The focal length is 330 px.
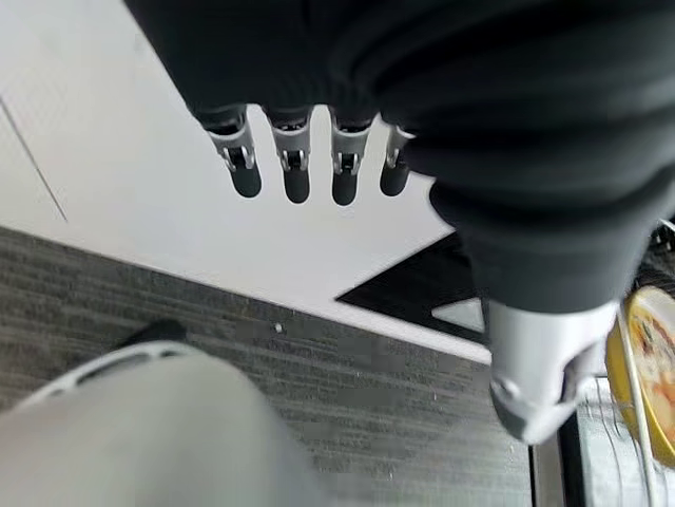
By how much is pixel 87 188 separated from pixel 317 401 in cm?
51.8

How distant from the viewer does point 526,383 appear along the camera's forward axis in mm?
96

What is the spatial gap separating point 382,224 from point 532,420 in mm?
284

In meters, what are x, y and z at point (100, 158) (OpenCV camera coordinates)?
(-0.253, -0.118, 0.340)

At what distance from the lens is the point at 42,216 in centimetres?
47.0

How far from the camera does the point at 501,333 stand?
0.286 ft

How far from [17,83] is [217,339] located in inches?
17.34

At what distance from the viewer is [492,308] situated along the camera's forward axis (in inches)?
3.30

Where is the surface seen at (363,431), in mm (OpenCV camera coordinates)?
(39, 335, 690)

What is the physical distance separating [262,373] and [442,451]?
471 millimetres

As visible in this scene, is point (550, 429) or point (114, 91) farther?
point (114, 91)

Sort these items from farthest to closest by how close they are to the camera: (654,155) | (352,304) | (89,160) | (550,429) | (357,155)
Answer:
1. (352,304)
2. (89,160)
3. (357,155)
4. (550,429)
5. (654,155)

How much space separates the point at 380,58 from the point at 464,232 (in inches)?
1.51

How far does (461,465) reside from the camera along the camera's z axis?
782 mm

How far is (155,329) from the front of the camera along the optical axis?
0.565m

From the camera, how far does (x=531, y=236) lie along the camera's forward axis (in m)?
0.061

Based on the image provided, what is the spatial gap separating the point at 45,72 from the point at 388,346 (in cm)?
71.2

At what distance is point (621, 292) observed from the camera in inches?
2.74

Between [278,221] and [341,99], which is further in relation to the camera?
[278,221]

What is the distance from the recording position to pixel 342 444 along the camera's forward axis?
2.170 ft

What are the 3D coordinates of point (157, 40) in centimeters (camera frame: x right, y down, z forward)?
(-4.1, -5.0, 7.1)

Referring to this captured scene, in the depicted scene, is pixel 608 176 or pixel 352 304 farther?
pixel 352 304

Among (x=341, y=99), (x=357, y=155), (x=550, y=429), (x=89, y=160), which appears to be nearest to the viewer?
(x=341, y=99)
